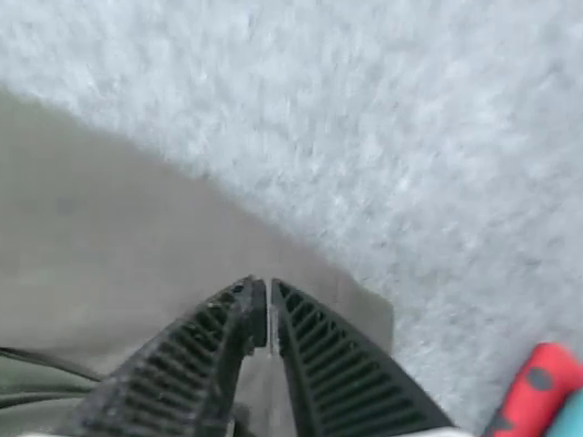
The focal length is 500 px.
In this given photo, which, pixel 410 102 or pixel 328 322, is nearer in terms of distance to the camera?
pixel 328 322

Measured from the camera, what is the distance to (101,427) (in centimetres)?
8.2

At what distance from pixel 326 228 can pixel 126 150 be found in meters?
0.080

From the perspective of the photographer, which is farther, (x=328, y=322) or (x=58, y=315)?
(x=58, y=315)

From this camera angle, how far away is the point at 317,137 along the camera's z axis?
19.3 centimetres

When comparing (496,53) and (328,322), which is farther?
(496,53)

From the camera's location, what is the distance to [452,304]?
0.207 m

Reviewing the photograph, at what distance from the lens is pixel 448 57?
0.197 m

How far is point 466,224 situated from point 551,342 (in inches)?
2.62

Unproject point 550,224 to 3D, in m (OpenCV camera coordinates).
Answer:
(0.109, 0.003, 0.211)

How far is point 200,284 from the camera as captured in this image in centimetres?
19.1

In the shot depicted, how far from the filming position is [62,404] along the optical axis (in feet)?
0.583

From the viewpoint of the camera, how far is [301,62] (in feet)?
0.620

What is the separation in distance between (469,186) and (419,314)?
56 millimetres

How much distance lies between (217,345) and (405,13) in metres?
0.148

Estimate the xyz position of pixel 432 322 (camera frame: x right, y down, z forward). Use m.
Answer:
(0.058, 0.043, 0.207)

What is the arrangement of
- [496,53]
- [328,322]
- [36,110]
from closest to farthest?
[328,322]
[36,110]
[496,53]

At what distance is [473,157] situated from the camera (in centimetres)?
20.3

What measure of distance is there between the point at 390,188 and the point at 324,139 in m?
0.033

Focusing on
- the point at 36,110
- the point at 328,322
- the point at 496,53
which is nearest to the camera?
the point at 328,322

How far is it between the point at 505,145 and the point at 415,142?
0.126 feet

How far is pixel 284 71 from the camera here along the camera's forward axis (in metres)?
0.189

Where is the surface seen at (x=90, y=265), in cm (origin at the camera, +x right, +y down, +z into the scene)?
(-7.4, 1.7, 18.5)
